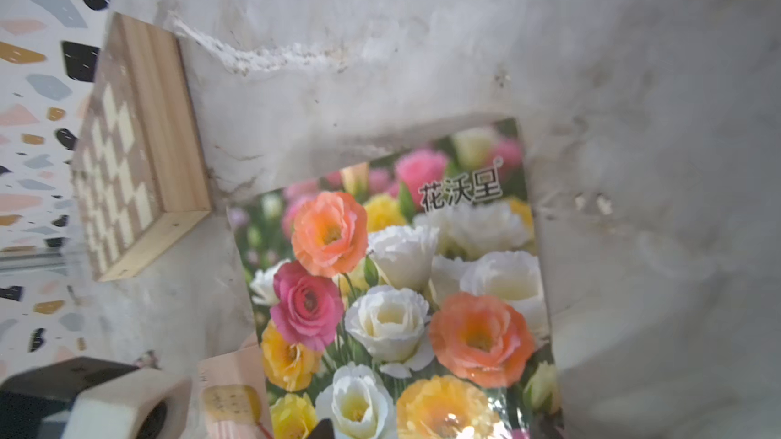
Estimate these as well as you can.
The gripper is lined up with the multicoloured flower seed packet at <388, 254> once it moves 2 cm to the left and 4 cm up.
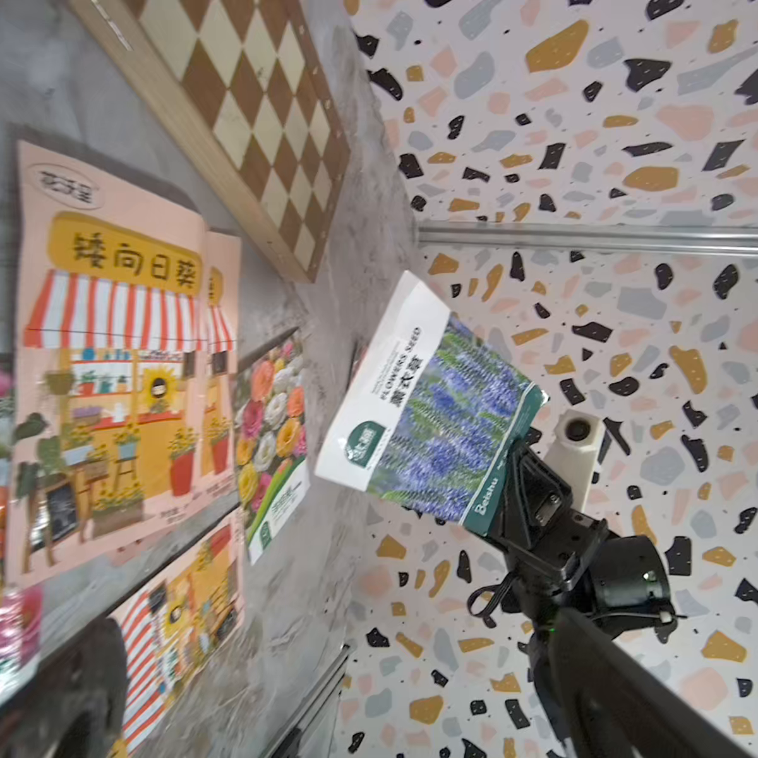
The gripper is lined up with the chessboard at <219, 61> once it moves 6 cm to the left and 13 cm up.
